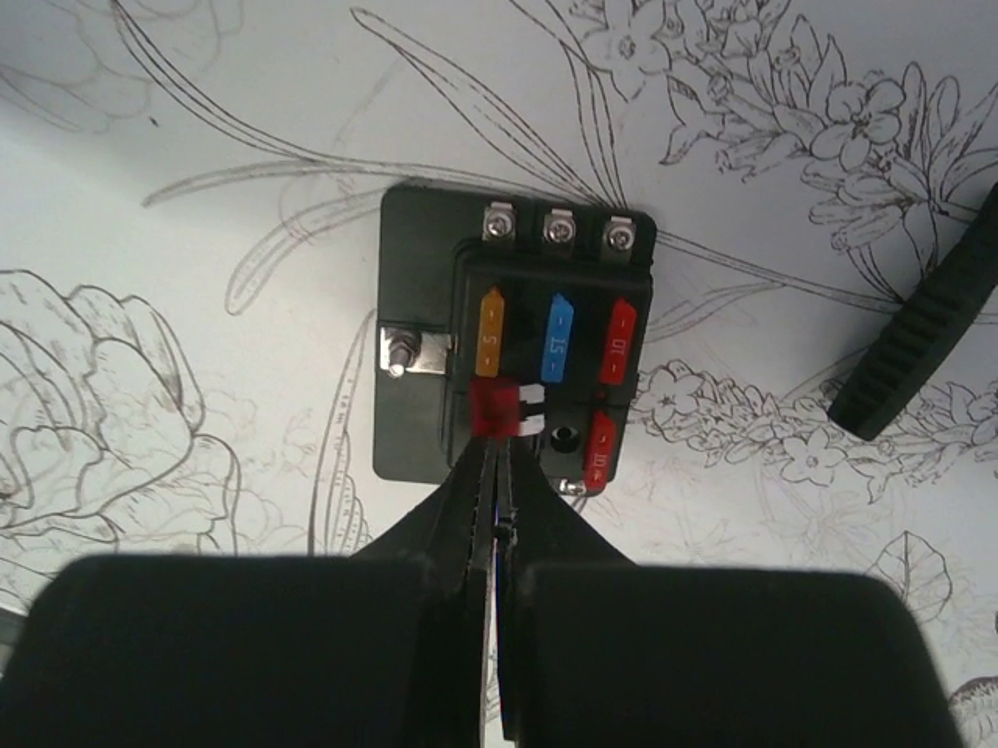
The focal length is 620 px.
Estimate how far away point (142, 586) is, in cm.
3.2
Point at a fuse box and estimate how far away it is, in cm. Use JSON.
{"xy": [524, 292], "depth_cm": 14.6}
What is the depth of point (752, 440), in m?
0.19
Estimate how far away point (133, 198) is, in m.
0.16
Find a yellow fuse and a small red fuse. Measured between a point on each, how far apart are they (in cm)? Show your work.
Yellow fuse: at (493, 307), depth ≈ 14.1 cm
Small red fuse: at (626, 315), depth ≈ 14.5 cm
Gap in the image plane ≈ 3.1 cm
Depth gap = 14.5 − 14.1 = 0.4 cm
Distance = √(gap in the image plane² + depth gap²) = √(3.1² + 0.4²) = 3.1 cm
